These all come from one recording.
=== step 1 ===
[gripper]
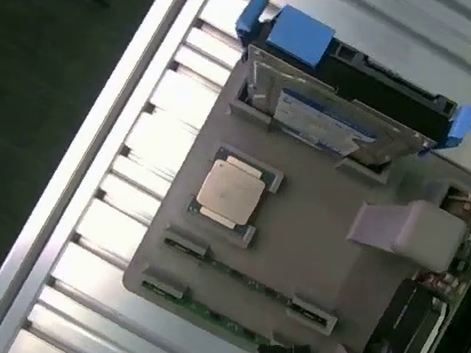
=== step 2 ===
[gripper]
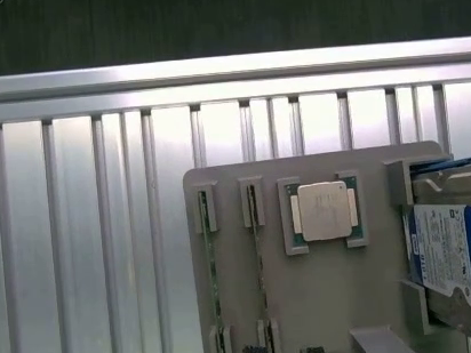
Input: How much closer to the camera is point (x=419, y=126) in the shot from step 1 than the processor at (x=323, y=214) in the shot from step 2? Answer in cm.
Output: 13.0
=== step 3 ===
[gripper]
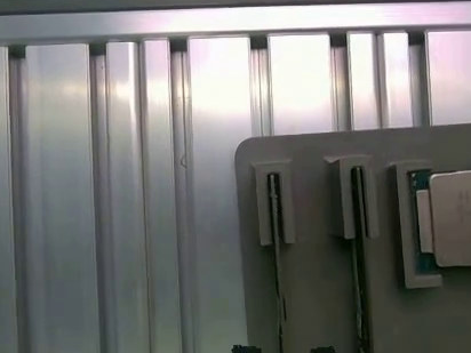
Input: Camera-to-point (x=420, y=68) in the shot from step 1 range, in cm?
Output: 36.6
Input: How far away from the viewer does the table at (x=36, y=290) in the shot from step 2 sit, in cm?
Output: 36.1
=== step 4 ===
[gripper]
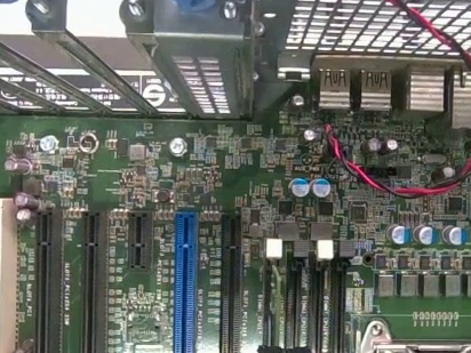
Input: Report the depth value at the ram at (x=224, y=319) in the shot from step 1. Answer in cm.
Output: 34.4
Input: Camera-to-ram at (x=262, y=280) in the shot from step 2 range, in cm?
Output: 34.5
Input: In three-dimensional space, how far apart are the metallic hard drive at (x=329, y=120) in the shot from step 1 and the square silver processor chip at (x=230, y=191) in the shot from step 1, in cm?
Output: 11.0
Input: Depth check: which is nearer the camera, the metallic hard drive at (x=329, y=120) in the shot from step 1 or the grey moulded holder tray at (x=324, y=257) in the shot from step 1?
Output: metallic hard drive
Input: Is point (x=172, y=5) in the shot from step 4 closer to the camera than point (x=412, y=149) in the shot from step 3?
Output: Yes.
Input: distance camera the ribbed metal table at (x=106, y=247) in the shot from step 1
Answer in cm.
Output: 36.6
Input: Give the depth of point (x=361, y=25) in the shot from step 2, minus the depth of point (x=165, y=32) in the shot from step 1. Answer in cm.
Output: 84.2
